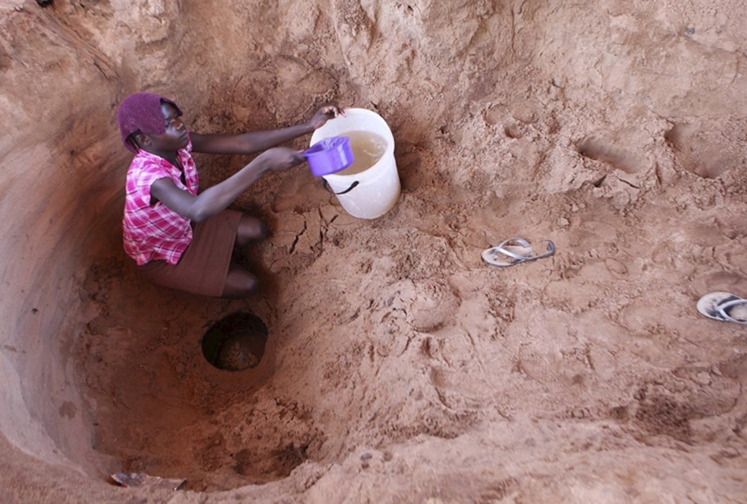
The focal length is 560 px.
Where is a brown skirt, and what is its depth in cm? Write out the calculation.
Position in the image: (200, 258)
Endpoints: (167, 286), (241, 214)
Size in pixels = sqrt((241 - 167)^2 + (286 - 214)^2) = 103 px
Actual size ≈ 39.8 cm
Distance = focal length * actual size / size in pixels = 560 * 39.8 / 103 = 216.4 cm
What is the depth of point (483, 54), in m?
2.070
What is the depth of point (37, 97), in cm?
179.5
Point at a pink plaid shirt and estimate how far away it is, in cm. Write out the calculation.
Position in the image: (156, 218)
Endpoints: (149, 261), (162, 158)
Size in pixels = sqrt((162 - 149)^2 + (261 - 158)^2) = 104 px
Actual size ≈ 36.4 cm
Distance = focal length * actual size / size in pixels = 560 * 36.4 / 104 = 196.0 cm
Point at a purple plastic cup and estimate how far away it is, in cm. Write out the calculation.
Position in the image: (329, 155)
Endpoints: (309, 163), (351, 149)
Size in pixels = sqrt((351 - 309)^2 + (163 - 149)^2) = 44 px
Actual size ≈ 13.8 cm
Distance = focal length * actual size / size in pixels = 560 * 13.8 / 44 = 175.6 cm
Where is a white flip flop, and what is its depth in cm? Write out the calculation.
Position in the image: (515, 252)
Endpoints: (482, 256), (554, 248)
Size in pixels = sqrt((554 - 482)^2 + (256 - 248)^2) = 72 px
Actual size ≈ 24.4 cm
Distance = focal length * actual size / size in pixels = 560 * 24.4 / 72 = 189.8 cm
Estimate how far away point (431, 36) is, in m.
2.011
